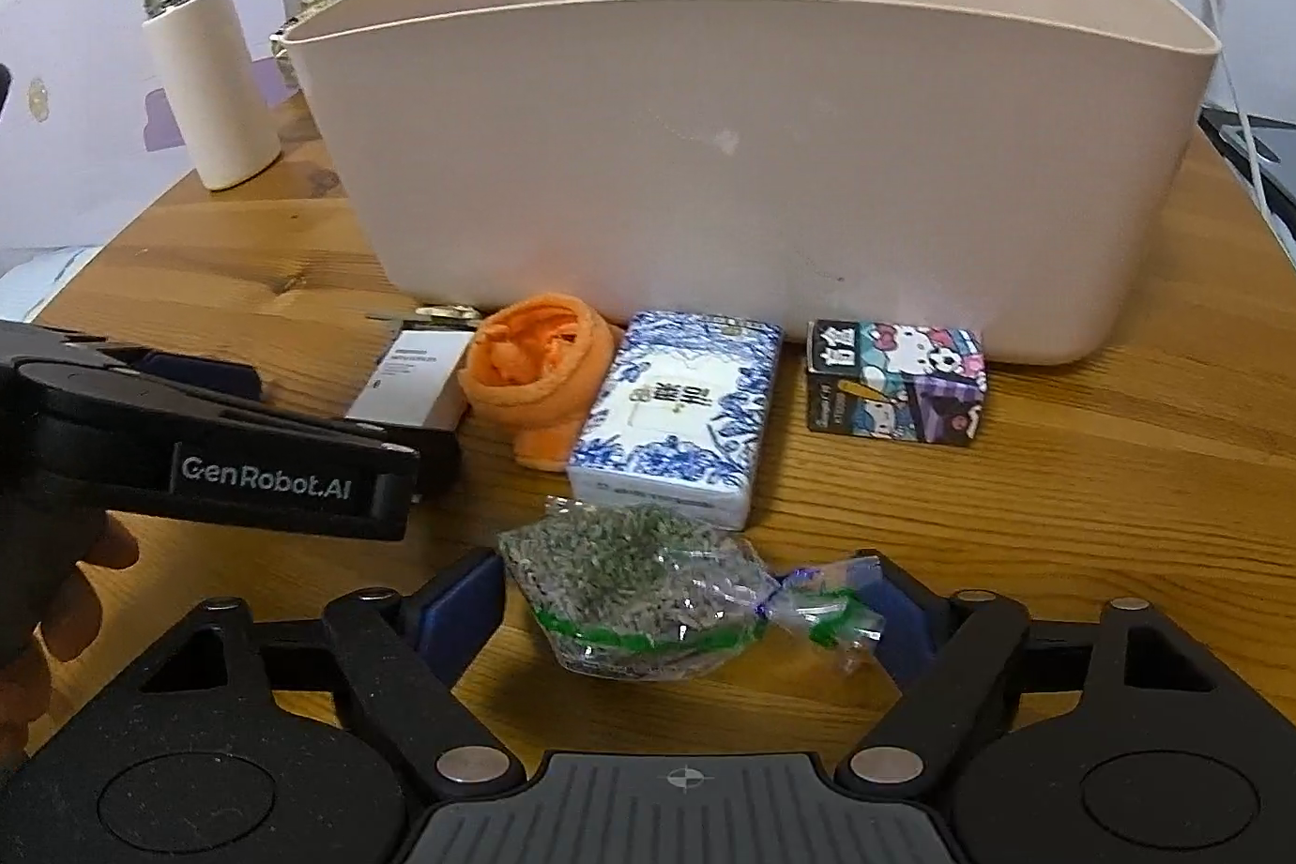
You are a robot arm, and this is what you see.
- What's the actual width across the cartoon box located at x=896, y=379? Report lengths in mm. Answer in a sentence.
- The estimated width of the cartoon box located at x=896, y=379 is 34mm.
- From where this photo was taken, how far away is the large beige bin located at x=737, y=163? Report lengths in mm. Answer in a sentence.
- The camera is separated from the large beige bin located at x=737, y=163 by 172mm.
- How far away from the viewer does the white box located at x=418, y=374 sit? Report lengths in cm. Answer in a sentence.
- The white box located at x=418, y=374 lies at roughly 21.4cm from the camera.
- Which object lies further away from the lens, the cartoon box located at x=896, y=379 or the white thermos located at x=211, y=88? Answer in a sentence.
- Of the cartoon box located at x=896, y=379 and the white thermos located at x=211, y=88, the one sitting further away is the white thermos.
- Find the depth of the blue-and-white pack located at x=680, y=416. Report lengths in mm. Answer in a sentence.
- From where the picture was taken, the blue-and-white pack located at x=680, y=416 is about 184mm away.
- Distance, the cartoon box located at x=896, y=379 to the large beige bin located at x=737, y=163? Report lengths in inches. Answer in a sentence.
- The cartoon box located at x=896, y=379 and the large beige bin located at x=737, y=163 sit about 2.8in from each other.
